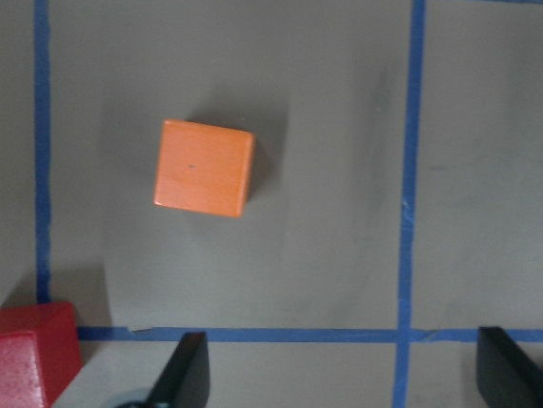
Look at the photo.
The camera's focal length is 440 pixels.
From what the wrist cam shows, up or down to be dead-on the red block?
In the picture, down.

gripper has to go left to reach the red block?
Yep.

Compute the depth of the red block in camera coordinates.
The depth is 25.2 centimeters.

